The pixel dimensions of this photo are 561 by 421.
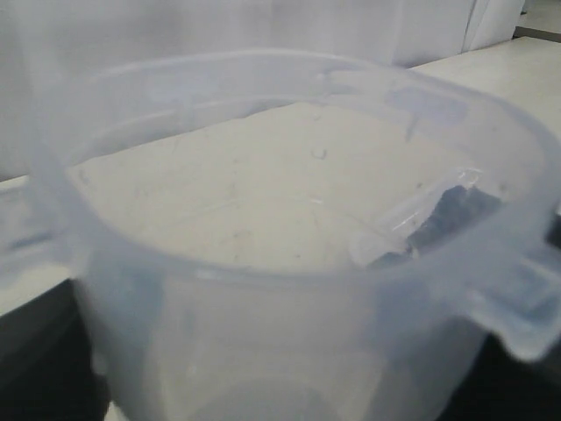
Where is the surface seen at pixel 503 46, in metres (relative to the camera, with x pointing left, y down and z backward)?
(-0.428, -0.276, -0.830)

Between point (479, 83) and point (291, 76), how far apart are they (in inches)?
11.39

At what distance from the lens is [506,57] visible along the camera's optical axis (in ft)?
2.495

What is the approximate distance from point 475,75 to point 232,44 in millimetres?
400

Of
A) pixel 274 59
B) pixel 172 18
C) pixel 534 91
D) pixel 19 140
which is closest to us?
pixel 19 140

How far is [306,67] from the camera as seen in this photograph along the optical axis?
55.5 cm

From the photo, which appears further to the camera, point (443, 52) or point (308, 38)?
point (443, 52)

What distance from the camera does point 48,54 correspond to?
1.188 ft

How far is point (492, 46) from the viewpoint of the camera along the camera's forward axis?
828 mm

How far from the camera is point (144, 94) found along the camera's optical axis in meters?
0.433

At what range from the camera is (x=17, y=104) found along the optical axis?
362 mm

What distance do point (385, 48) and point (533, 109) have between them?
220 mm

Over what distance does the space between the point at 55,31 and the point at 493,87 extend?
557 millimetres

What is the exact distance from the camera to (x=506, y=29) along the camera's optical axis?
846mm

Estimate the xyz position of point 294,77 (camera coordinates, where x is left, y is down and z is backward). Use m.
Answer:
(-0.019, -0.143, -0.545)

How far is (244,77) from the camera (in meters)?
0.502

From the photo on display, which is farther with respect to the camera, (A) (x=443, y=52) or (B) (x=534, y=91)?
(A) (x=443, y=52)

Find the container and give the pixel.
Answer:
(290, 263)
